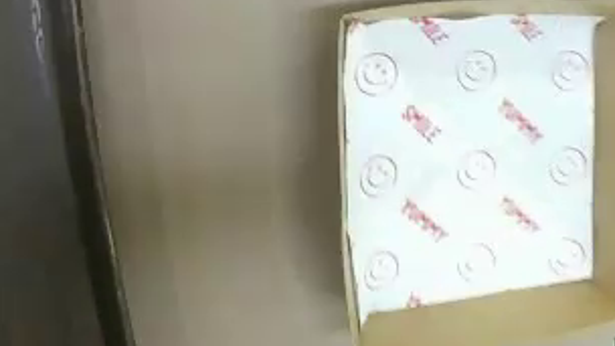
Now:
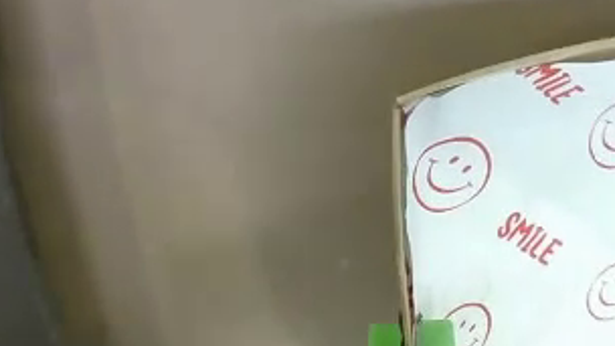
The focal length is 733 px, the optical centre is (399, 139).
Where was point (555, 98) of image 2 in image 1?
[433, 40]
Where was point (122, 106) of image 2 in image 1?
[153, 49]
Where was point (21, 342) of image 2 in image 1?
[56, 233]
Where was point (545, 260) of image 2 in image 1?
[430, 139]
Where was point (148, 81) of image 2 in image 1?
[173, 33]
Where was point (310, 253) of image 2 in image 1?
[275, 154]
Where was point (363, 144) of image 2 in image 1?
[313, 77]
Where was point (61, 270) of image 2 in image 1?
[95, 172]
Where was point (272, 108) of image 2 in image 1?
[254, 51]
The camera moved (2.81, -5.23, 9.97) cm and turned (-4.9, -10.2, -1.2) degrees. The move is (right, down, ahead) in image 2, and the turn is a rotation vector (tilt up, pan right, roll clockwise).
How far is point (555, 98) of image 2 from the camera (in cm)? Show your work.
Same point in image 1: (433, 40)
Lens distortion: small
Without the rotation = (433, 40) rotated by (4.9, 10.2, 1.2) degrees = (571, -26)
Shift in y = -26 - 98 = -124 px
Pixels from centre = -26 - 139 = -165 px
Depth = (focal length * move down - pixels from centre * move ahead) / shift = (733 * (-5.23) - (-165) * 9.97) / (-124) = (-3833.59 - (-1645.05)) / (-124) = -2188.54 / (-124) = 17.6 cm
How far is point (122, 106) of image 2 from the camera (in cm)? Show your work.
Same point in image 1: (153, 49)
Lens distortion: too large to triangulate
Depth by eye ~ 18.6 cm
